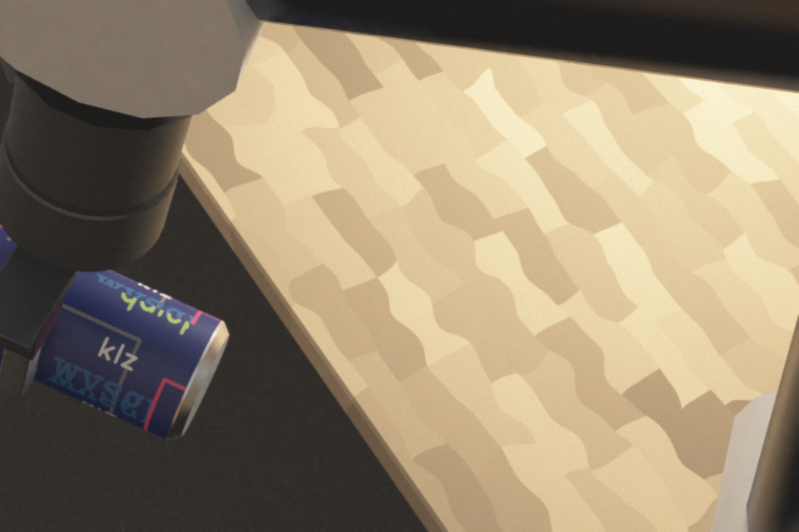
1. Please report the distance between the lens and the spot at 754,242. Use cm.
90.8
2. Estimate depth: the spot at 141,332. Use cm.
62.7
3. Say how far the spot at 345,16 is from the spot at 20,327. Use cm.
19.6
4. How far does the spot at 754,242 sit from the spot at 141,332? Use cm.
41.4
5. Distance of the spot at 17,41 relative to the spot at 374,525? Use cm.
118.2
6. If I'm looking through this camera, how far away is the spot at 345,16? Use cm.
42.4
